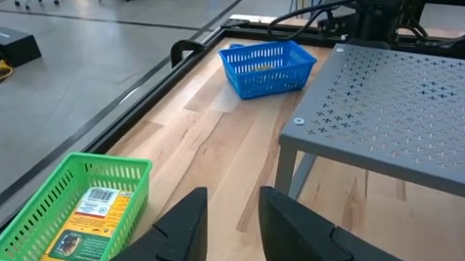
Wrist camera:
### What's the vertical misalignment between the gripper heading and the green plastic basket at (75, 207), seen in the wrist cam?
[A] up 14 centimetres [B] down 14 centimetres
B

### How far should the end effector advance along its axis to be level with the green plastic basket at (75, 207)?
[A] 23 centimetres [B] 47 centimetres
A

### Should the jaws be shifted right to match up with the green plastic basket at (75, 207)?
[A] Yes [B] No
B

